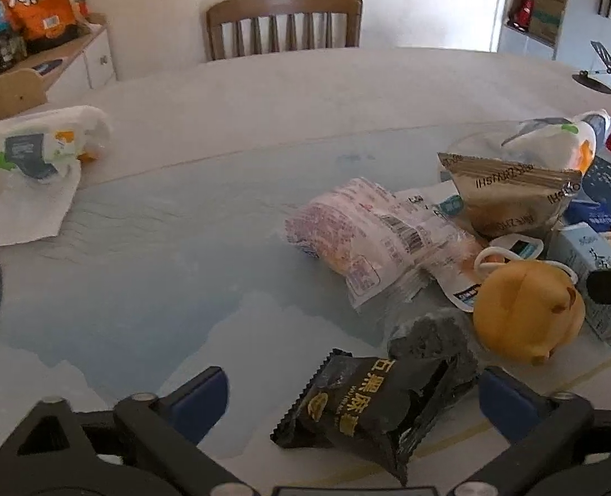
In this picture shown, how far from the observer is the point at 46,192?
32.8 cm

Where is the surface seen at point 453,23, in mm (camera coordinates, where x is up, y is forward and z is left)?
(810, 1256, -497)

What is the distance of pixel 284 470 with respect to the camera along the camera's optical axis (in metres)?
0.17

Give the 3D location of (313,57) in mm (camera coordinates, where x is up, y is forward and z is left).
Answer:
(288, 584, -7)

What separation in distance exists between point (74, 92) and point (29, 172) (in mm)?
494

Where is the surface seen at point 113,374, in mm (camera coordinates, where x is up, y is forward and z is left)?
(-67, 205, 107)

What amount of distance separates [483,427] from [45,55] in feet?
3.49

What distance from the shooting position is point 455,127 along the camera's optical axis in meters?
0.41

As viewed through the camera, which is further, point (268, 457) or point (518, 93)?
point (518, 93)

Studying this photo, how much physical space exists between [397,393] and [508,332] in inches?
2.31

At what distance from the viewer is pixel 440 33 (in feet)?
4.18

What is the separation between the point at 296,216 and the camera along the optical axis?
9.73 inches

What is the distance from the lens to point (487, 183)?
0.795ft

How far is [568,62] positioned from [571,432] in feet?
9.71

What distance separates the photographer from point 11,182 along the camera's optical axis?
343 mm

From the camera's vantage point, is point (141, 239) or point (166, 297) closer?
point (166, 297)

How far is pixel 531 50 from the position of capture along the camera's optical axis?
2.48 m

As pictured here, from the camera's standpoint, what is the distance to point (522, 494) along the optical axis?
5.4cm

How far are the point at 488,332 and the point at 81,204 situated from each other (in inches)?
12.96

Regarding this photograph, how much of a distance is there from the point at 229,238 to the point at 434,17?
132.4 cm

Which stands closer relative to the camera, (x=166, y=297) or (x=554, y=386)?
(x=554, y=386)

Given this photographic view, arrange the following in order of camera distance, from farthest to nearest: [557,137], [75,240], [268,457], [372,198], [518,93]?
1. [518,93]
2. [75,240]
3. [557,137]
4. [372,198]
5. [268,457]

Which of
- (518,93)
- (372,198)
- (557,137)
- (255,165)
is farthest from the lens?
(518,93)
